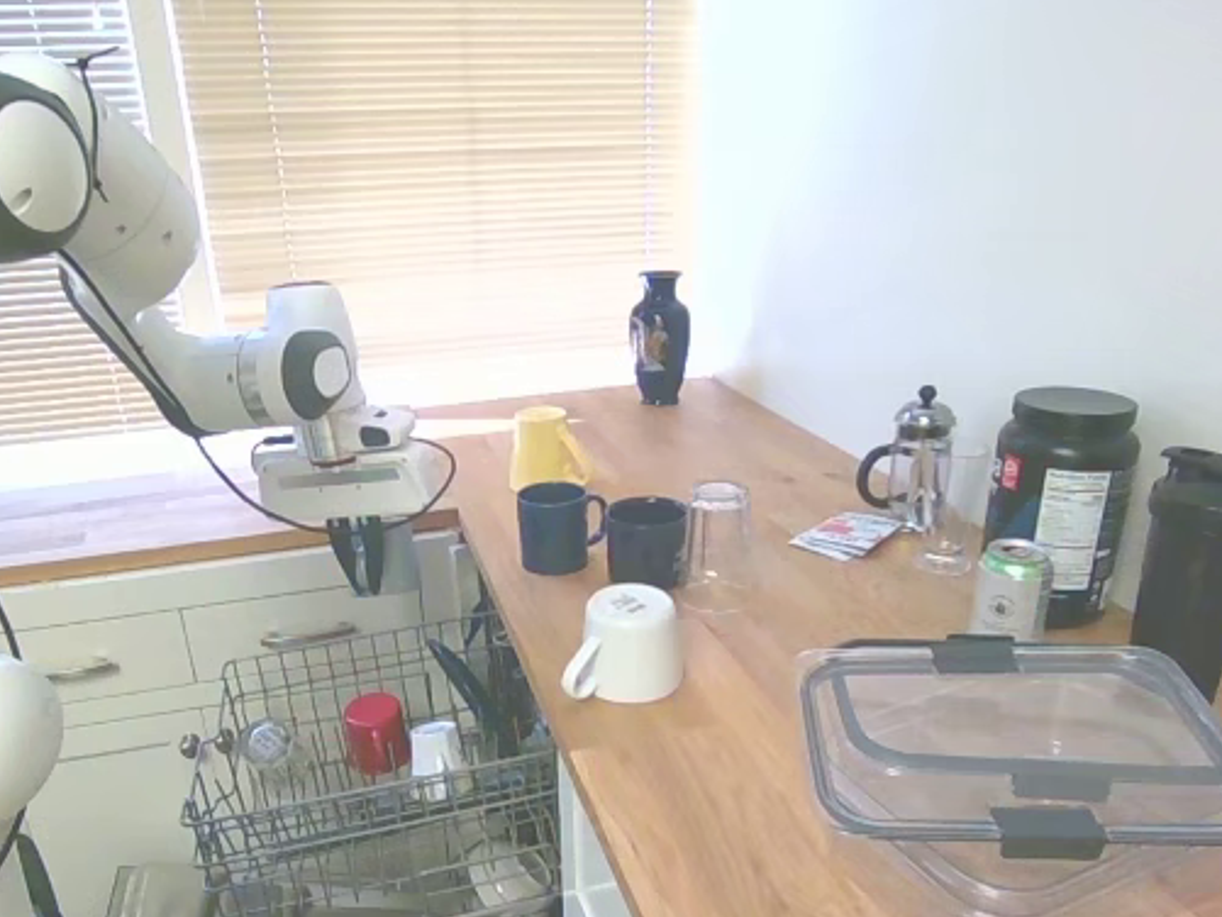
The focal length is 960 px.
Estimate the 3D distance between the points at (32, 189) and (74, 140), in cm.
4.6
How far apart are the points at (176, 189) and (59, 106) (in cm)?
16.2
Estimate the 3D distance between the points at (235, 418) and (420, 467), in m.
0.202
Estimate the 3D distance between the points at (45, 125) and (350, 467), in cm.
54.2
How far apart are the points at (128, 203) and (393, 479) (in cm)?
42.8
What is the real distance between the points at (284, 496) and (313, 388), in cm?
20.3
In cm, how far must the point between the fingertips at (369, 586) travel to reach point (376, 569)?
2.9
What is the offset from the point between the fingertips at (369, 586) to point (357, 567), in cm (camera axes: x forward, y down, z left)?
-1.5, -2.3, 1.2
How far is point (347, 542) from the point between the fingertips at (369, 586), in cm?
6.3
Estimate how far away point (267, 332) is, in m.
0.908
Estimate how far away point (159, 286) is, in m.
0.732
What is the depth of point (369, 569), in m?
1.095
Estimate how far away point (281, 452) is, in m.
1.064
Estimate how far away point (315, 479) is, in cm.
105.8
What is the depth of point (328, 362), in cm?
92.7
